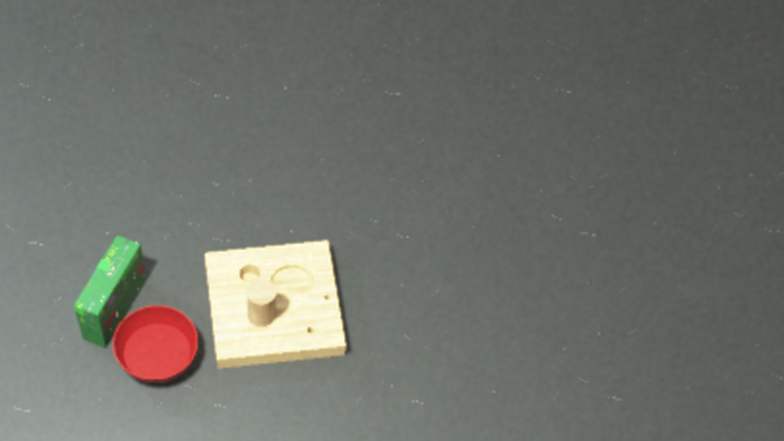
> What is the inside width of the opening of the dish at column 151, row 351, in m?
0.07 m
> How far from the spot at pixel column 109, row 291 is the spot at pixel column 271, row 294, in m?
0.13 m
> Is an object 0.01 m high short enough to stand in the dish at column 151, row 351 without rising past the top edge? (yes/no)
yes
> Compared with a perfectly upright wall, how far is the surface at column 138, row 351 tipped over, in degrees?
90 deg
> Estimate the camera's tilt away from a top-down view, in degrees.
35 deg
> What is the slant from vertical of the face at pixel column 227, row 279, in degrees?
90 deg
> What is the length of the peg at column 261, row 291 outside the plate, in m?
0.04 m
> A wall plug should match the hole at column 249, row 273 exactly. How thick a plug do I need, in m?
0.02 m
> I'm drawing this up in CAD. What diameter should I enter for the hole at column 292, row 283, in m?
0.04 m
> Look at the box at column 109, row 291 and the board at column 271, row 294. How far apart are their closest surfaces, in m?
0.05 m
